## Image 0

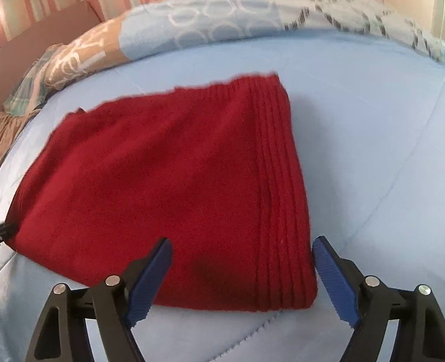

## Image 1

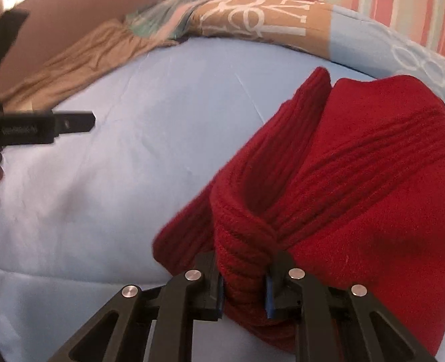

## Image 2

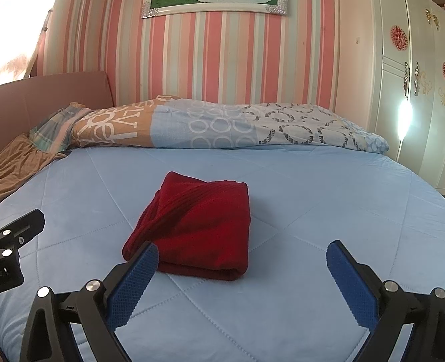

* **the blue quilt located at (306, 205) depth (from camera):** 0.502 metres
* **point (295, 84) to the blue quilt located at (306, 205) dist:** 1.568 metres
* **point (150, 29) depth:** 1.486 metres
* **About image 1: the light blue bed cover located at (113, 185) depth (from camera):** 0.204 metres
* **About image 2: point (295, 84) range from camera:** 1.664 metres
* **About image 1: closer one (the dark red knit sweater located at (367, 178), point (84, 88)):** The dark red knit sweater located at (367, 178)
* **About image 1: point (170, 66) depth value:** 0.462 metres
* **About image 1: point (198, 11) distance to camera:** 0.650 metres
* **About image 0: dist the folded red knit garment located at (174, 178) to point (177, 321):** 0.116 metres
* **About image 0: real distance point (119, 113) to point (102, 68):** 0.588 metres
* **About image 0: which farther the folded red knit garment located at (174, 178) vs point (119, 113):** Point (119, 113)
